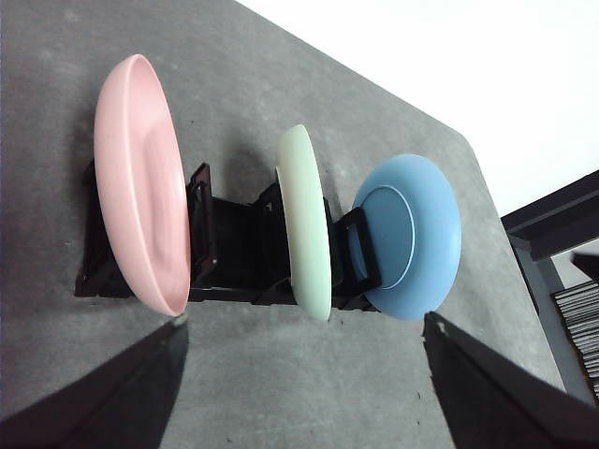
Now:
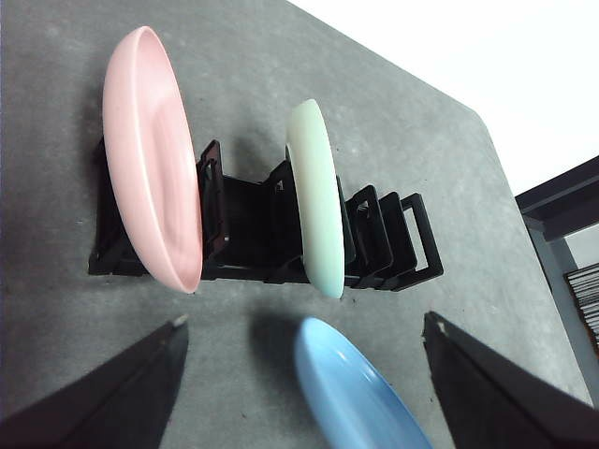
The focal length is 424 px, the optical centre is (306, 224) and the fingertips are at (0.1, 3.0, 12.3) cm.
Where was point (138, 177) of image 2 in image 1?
[127, 199]
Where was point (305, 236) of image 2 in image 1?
[293, 257]
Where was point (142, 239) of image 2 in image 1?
[128, 260]
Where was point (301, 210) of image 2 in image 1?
[289, 231]
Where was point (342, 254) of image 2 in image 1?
[329, 275]
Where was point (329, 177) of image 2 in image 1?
[317, 199]
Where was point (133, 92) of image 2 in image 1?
[125, 119]
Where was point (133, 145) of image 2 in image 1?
[123, 171]
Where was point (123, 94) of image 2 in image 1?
[115, 121]
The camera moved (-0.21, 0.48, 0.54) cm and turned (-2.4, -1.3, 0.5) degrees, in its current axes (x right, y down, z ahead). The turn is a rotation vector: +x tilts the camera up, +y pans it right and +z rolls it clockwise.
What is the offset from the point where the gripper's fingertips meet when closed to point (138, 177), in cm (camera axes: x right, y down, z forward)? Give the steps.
In image 1: (127, 199)
Lens distortion: small
Without the rotation = (127, 199) rotated by (2.4, 1.3, -0.5) degrees = (137, 183)
Disparity in y = 183 - 177 = 6 px, too small to triangulate
Estimated depth ≈ 24.0 cm
Right of the camera = (x - centre x) * depth / focal length = (138 - 306) * 24.0 / 424 = -9.5 cm
Down from the camera = (y - centre y) * depth / focal length = (177 - 224) * 24.0 / 424 = -2.7 cm
Offset = (right, down, depth) - fingertips = (-9.5, -2.7, 24.0) - (0.1, 3.0, 12.3) = (-9.6, -5.7, 11.7) cm
Between the fingers? no
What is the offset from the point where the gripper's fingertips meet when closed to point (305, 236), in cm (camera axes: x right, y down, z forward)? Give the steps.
In image 1: (293, 257)
Lens distortion: small
Without the rotation = (293, 257) rotated by (2.4, 1.3, -0.5) degrees = (303, 239)
Disparity in y = 239 - 236 = 3 px, too small to triangulate
Estimated depth ≈ 37.6 cm
Right of the camera = (x - centre x) * depth / focal length = (305 - 306) * 37.6 / 424 = -0.1 cm
Down from the camera = (y - centre y) * depth / focal length = (236 - 224) * 37.6 / 424 = 1.1 cm
Offset = (right, down, depth) - fingertips = (-0.1, 1.1, 37.6) - (0.1, 3.0, 12.3) = (-0.2, -1.9, 25.3) cm
Between the fingers? no
